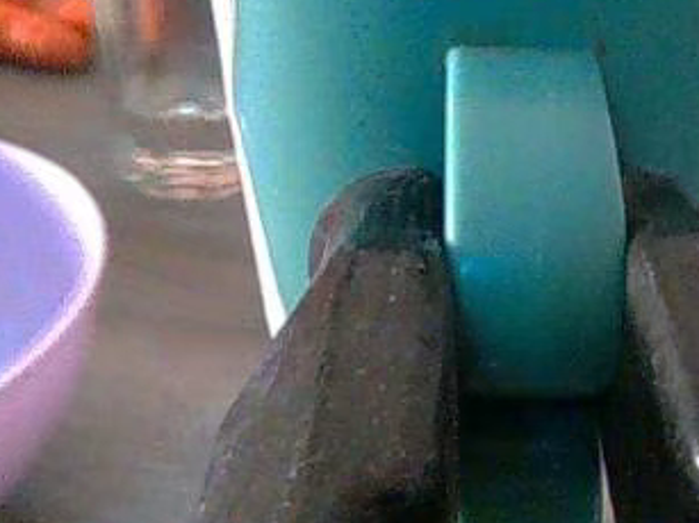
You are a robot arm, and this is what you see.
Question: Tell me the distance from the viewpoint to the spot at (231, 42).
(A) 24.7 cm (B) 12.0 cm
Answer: (B)

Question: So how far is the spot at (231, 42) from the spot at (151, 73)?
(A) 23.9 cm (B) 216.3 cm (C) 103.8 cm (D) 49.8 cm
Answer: (A)

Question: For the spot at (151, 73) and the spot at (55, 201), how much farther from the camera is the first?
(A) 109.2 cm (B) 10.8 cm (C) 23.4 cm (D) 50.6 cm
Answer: (B)

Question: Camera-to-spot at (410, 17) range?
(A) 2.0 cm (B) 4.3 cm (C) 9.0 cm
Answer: (C)

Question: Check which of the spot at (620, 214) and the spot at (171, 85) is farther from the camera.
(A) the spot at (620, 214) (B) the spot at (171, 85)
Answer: (B)

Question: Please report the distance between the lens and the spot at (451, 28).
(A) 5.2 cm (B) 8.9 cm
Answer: (B)

